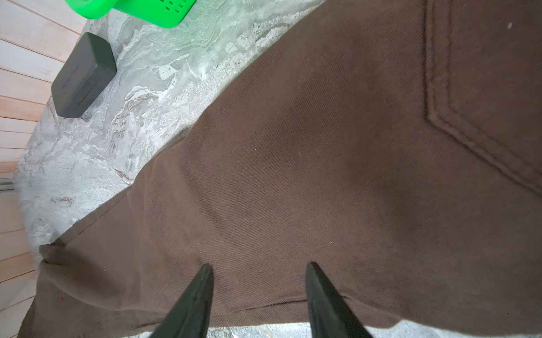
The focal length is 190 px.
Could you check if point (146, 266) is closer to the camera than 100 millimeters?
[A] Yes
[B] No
B
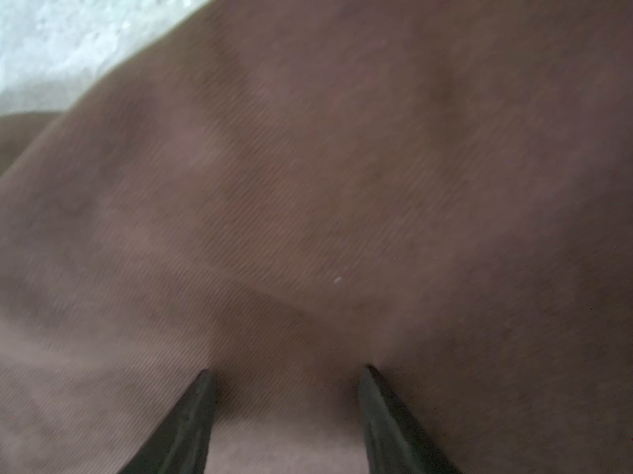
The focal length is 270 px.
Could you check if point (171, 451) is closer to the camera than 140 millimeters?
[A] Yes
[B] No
A
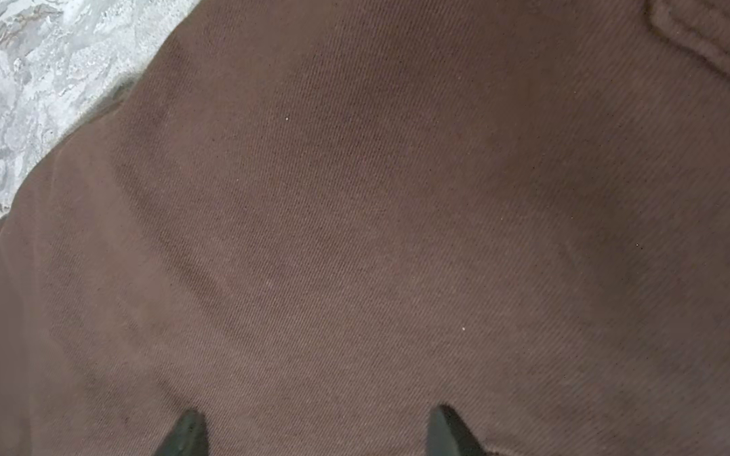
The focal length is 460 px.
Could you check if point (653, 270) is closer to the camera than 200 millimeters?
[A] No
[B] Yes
B
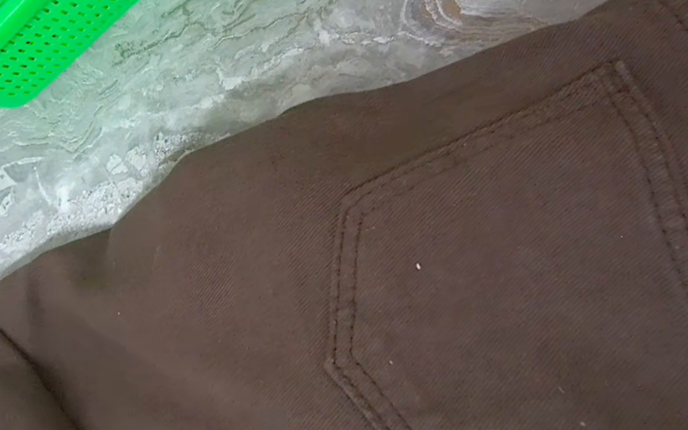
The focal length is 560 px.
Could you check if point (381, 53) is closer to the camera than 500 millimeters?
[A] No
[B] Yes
B
